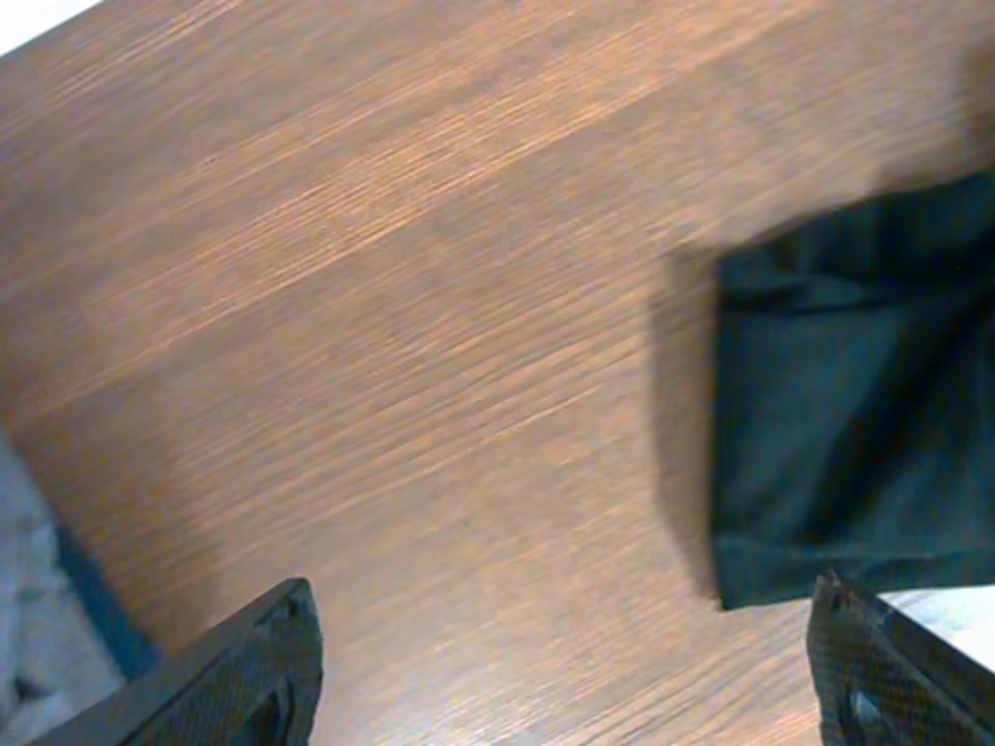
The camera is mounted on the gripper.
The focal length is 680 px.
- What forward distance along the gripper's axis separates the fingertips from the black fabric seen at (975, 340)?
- The black fabric seen at (975, 340) is 190 millimeters ahead.
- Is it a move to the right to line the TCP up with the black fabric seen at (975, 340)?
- Yes
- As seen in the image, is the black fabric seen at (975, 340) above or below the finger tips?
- The black fabric seen at (975, 340) appears above the finger tips in the image.
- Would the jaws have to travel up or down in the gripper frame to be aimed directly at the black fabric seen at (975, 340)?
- To aim directly at the black fabric seen at (975, 340), the end effector must shift, in its own frame, down.
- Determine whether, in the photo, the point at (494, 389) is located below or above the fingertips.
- In the photo, the point at (494, 389) is above the fingertips.
